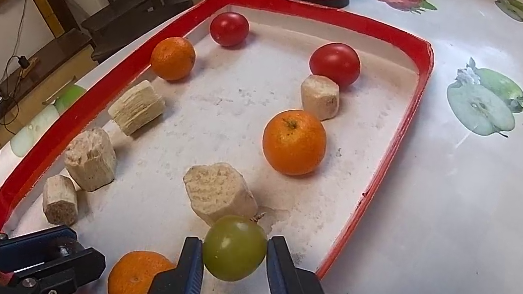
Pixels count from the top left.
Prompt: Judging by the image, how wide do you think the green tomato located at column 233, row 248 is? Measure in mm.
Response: about 24mm

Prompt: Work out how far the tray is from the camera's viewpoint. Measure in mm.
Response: about 210mm

